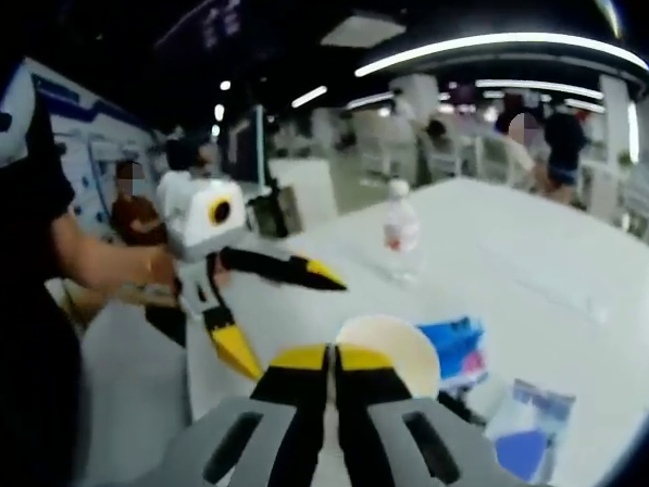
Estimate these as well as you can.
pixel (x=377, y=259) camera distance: 48.6 centimetres
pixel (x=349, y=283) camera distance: 43.2 centimetres
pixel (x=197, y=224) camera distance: 17.7 centimetres
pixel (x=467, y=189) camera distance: 77.6 centimetres
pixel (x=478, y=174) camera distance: 262.6 centimetres
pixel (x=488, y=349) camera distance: 22.9 centimetres
